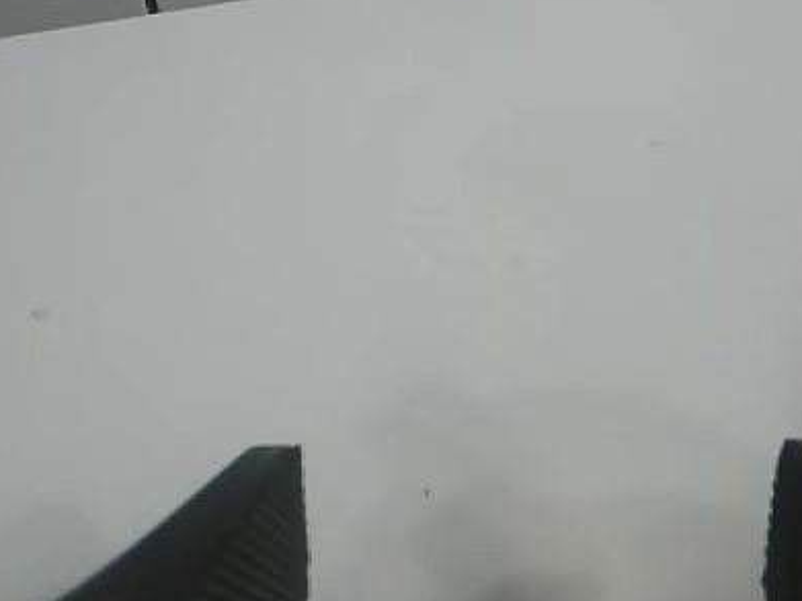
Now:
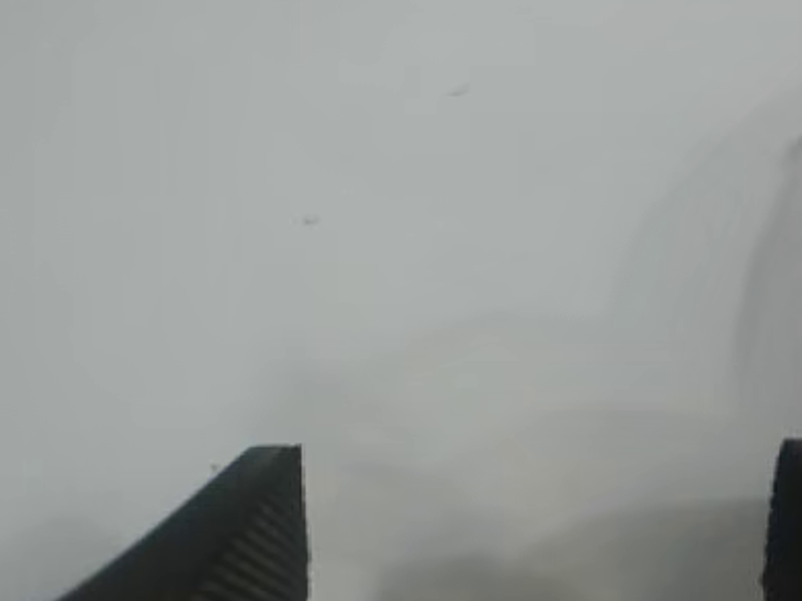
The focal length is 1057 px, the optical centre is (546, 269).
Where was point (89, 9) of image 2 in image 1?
[298, 42]
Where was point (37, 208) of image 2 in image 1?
[252, 232]
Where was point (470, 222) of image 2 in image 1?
[653, 279]
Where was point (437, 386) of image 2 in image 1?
[620, 440]
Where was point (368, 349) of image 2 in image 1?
[554, 397]
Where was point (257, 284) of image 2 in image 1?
[451, 323]
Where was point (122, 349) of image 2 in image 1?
[327, 375]
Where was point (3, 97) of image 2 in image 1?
[221, 123]
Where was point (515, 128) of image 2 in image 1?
[698, 187]
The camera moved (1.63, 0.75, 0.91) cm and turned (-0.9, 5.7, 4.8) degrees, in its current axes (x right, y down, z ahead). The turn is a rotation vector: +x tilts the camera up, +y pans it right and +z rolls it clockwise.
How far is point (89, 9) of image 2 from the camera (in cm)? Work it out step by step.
Same point in image 1: (298, 42)
Lens distortion: small
Without the rotation = (298, 42) rotated by (0.9, -5.7, -4.8) degrees = (163, 44)
Shift in x = 163 − 89 = 74 px
Pixels from centre = 163 − 546 = -383 px
Depth = (focal length × move right − pixels from centre × move ahead) ÷ shift = (1057 × 1.63 − (-383) × 0.91) ÷ 74 = (1722.91 − (-348.53)) ÷ 74 = 2071.44 ÷ 74 = 28.0 cm
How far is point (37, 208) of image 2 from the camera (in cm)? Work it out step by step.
Same point in image 1: (252, 232)
Lens distortion: small
Without the rotation = (252, 232) rotated by (0.9, -5.7, -4.8) degrees = (132, 244)
Shift in x = 132 − 37 = 95 px
Pixels from centre = 132 − 546 = -414 px
Depth = (focal length × move right − pixels from centre × move ahead) ÷ shift = (1057 × 1.63 − (-414) × 0.91) ÷ 95 = (1722.91 − (-376.74)) ÷ 95 = 2099.65 ÷ 95 = 22.1 cm
